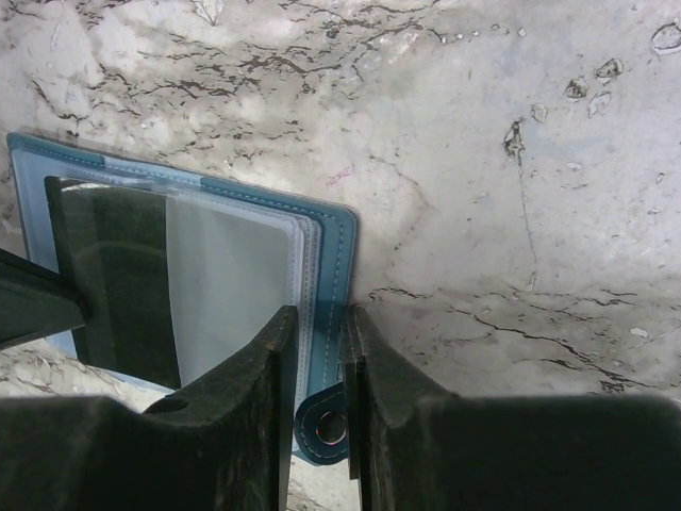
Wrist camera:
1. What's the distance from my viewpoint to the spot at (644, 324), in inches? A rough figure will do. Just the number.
5
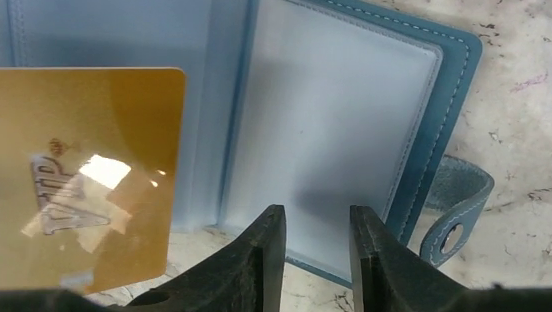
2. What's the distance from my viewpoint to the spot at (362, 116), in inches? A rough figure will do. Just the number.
5
